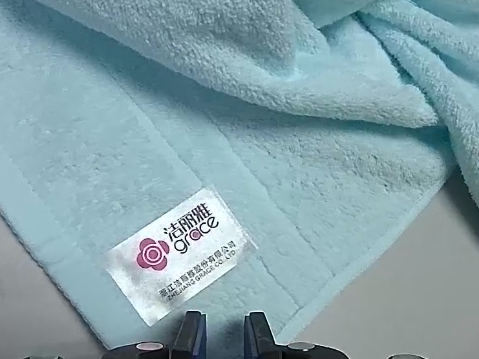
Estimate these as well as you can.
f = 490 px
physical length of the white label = 0.050 m
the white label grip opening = 0.030 m
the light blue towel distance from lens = 0.159 m
